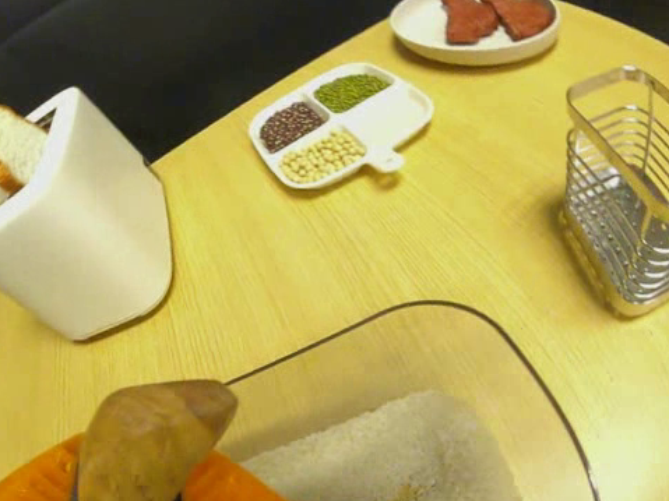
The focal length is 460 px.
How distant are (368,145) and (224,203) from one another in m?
0.153

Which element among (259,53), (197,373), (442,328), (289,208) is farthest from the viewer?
(259,53)

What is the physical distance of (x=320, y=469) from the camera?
224 mm

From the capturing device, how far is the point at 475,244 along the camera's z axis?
1.005 ft

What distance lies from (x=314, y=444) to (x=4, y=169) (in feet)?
0.973

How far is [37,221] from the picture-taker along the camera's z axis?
0.251 metres

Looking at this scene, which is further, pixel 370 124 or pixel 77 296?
pixel 370 124

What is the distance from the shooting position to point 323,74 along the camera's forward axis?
471 mm

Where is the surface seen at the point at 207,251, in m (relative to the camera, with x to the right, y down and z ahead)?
(-0.113, 0.002, 0.390)

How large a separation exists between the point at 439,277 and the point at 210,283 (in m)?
0.188

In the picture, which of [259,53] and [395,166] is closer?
[395,166]

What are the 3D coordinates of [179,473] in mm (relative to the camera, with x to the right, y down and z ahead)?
(-31, 61, 92)

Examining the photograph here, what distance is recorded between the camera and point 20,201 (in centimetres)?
24.2

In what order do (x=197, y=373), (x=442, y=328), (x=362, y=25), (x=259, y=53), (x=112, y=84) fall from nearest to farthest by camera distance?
(x=442, y=328) → (x=197, y=373) → (x=112, y=84) → (x=259, y=53) → (x=362, y=25)

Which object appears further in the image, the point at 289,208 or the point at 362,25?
the point at 362,25

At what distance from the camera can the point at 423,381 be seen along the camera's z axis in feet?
0.843

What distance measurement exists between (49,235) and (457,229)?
291mm

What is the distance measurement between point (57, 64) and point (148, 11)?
0.145 metres

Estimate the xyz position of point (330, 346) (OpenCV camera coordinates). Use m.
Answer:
(0.000, 0.070, 0.293)

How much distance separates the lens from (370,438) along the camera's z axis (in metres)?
0.230

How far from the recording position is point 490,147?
1.160 ft

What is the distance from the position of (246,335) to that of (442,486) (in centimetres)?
18.8

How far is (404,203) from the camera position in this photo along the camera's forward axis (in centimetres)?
35.1
